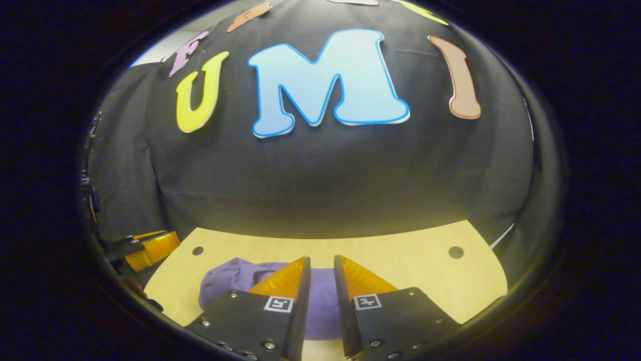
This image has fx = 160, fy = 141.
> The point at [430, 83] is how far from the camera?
241 millimeters
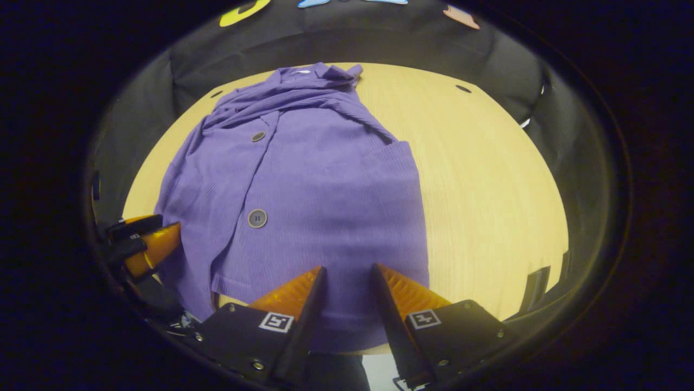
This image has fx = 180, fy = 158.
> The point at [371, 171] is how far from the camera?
170 millimeters
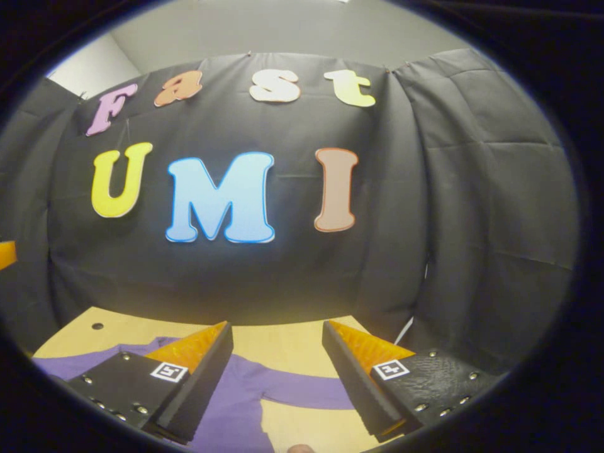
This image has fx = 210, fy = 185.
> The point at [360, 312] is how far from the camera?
749 millimeters
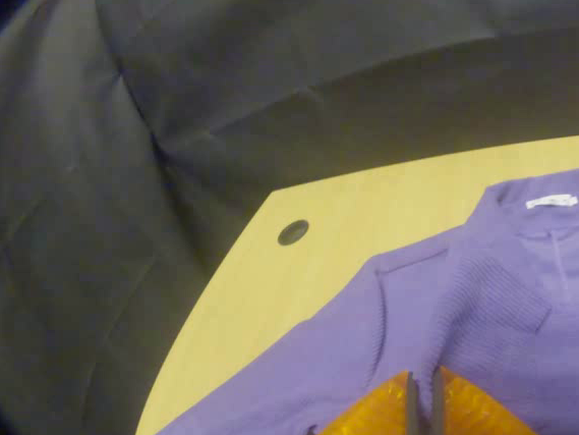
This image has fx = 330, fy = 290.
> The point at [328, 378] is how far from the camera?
240 millimeters
